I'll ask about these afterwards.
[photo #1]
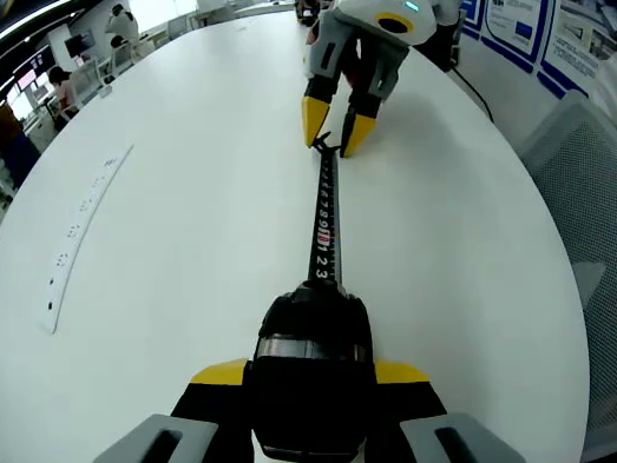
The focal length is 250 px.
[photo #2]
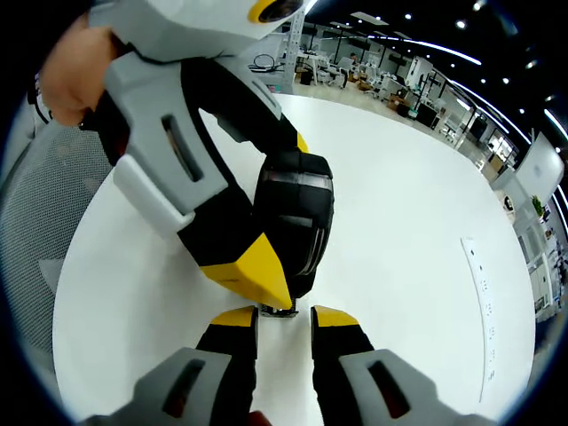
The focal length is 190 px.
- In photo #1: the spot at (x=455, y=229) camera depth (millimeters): 193
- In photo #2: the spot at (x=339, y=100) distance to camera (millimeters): 2806
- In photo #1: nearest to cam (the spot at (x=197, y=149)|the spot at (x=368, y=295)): spot at (x=368, y=295)
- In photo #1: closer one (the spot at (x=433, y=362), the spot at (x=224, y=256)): spot at (x=433, y=362)
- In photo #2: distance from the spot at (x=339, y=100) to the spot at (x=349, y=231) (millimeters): 3512
